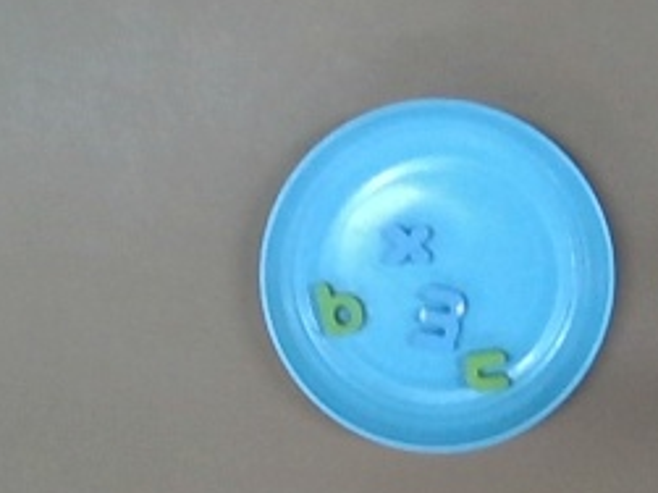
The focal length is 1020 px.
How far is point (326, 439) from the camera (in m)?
0.614
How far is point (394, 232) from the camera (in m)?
0.591
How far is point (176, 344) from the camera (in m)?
0.608
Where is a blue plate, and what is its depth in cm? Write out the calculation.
Pixel: (436, 258)
Opposite edges: (260, 275), (612, 275)
Apparent span = 612 - 260 = 352 px
Physical span ~ 19.9 cm
Distance = focal length * physical span / apparent span = 1020 * 19.9 / 352 = 57.7 cm
